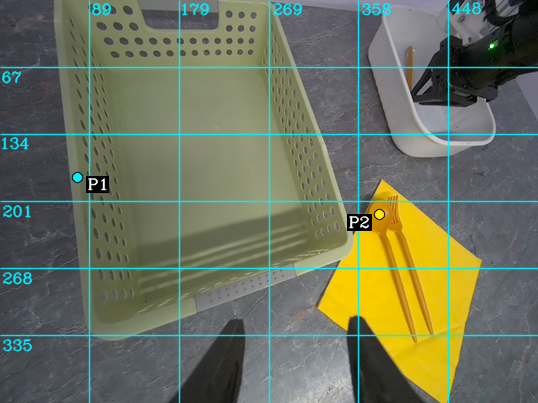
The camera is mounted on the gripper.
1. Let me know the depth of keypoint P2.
12.5 in
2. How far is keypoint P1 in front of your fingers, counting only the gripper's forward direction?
4.0 in
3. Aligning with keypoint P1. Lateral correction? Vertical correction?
6.2 in left, then 1.0 in up
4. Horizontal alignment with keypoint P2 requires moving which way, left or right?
right
